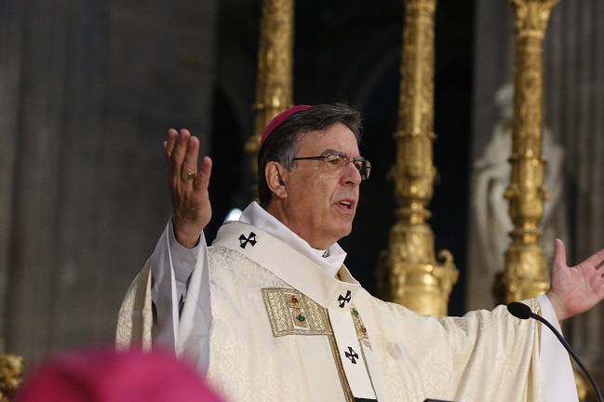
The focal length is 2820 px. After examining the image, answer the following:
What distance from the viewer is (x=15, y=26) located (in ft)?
70.7

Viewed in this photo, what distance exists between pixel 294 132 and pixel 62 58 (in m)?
14.4

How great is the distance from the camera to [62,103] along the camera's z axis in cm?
2156

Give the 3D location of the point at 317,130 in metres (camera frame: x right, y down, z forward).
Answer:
(0.04, -0.18, 7.35)

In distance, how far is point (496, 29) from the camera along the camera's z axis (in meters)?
20.0

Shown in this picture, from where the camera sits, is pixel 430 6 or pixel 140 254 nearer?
pixel 430 6

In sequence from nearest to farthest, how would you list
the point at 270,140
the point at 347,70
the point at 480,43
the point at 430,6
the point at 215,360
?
the point at 215,360, the point at 270,140, the point at 430,6, the point at 480,43, the point at 347,70

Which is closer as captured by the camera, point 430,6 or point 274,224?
point 274,224

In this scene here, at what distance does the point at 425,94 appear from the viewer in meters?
9.75

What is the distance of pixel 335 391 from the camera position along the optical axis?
22.2ft

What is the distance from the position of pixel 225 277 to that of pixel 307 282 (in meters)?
0.39

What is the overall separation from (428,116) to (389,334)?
8.15 feet

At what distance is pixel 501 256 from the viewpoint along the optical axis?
1578 cm

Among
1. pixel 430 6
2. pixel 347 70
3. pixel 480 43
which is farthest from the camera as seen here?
pixel 347 70

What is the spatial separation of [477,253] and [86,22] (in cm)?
466

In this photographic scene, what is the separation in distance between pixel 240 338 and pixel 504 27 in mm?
13477

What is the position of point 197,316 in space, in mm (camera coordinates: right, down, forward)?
(-231, 256, 6263)

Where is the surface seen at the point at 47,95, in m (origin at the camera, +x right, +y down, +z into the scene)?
(-1.93, -0.80, 21.50)

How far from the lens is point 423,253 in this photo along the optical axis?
948 cm

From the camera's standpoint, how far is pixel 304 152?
726cm

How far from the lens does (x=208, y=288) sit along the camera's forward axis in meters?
6.28

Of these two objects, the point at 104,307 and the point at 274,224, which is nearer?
the point at 274,224

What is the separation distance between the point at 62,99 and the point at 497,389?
14280 millimetres
